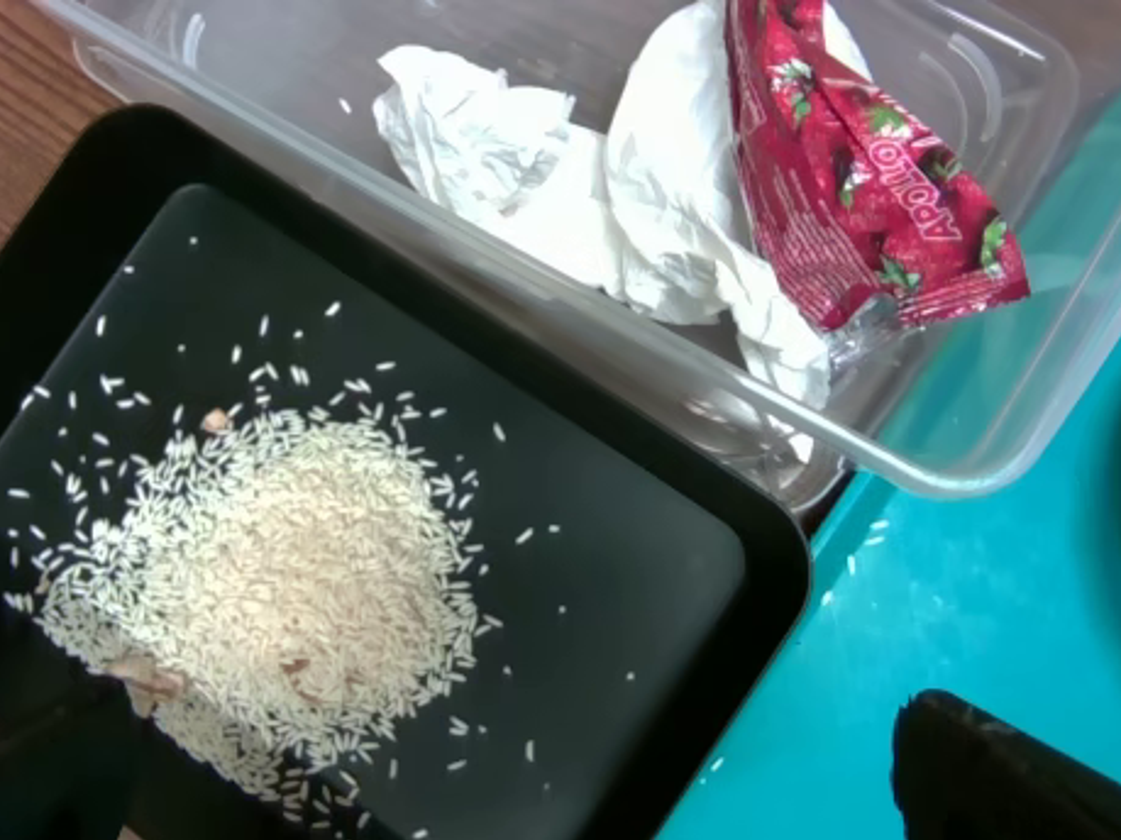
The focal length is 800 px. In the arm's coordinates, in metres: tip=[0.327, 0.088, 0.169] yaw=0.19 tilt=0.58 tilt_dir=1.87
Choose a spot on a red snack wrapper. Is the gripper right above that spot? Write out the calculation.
Red snack wrapper: at (877, 223)
Spot straight below the gripper: (552, 606)
Gap right in the picture ≈ 0.087 m
Gap up in the picture ≈ 0.107 m
Picture right, in the arm's axes = (cos(yaw), sin(yaw)) = (cos(0.19), sin(0.19)) = (0.982, 0.189)
Picture up, in the arm's axes = (-sin(yaw), cos(yaw)) = (-0.189, 0.982)
Move = gap right × picture right + gap up × picture up = 0.087 × (0.982, 0.189) + 0.107 × (-0.189, 0.982) = (0.065, 0.122) m
Goal = tip + move = (0.327, 0.088) + (0.065, 0.122) = (0.392, 0.210) m
Distance to move = √(0.065² + 0.122²) = 0.138 m
Lined up (within 0.02 m)? 0.138 ≥ 0.02, so no
